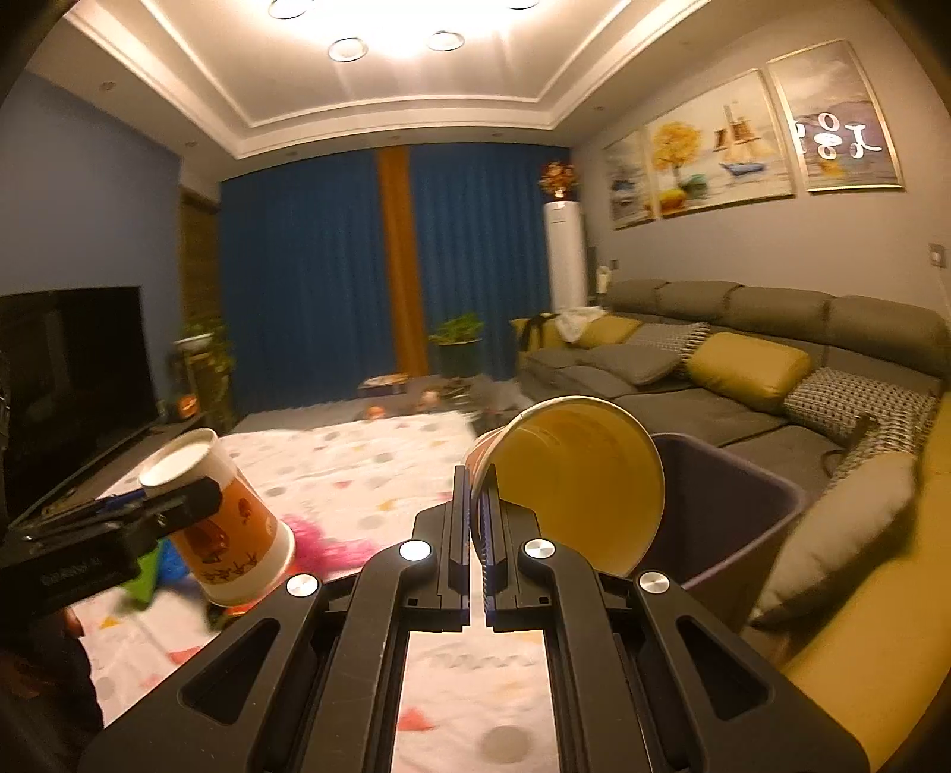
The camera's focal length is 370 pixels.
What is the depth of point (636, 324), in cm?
224.3
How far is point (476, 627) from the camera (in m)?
0.243
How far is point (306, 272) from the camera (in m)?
2.952
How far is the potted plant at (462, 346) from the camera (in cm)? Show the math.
True size ≈ 17.7 cm
Edge pixels: (438, 354), (480, 341)
Apparent size = sqrt((480 - 438)^2 + (354 - 341)^2) = 44 px
Depth = focal length * true size / apparent size = 370 * 17.7 / 44 = 148.8 cm
